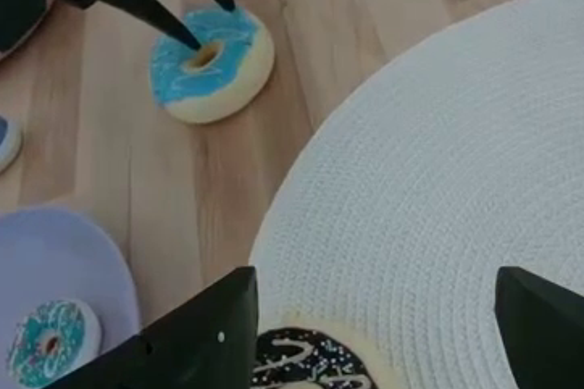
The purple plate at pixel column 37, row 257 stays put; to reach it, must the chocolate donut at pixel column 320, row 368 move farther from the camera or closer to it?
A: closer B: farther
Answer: B
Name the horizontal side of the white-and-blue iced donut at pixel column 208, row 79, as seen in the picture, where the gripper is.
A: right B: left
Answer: A
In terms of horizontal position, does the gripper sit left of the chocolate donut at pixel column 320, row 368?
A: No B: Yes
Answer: A
